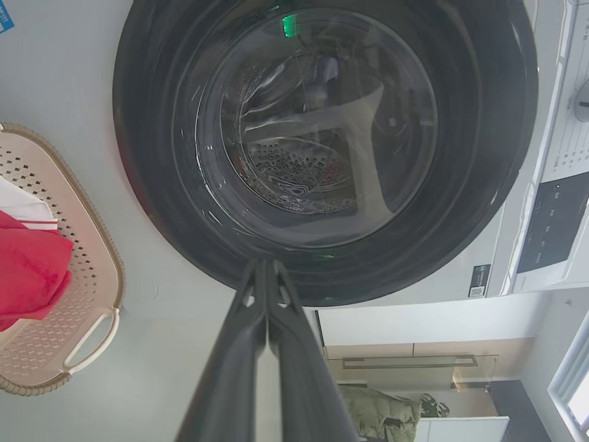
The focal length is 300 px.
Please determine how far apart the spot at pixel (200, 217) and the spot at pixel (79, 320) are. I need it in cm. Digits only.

20.5

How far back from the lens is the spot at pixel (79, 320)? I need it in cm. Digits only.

35.4

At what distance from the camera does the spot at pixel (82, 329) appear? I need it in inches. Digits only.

13.6

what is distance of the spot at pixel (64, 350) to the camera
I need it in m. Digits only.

0.320

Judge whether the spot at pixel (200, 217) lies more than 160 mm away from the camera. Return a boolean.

true

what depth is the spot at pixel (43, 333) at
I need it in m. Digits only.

0.336

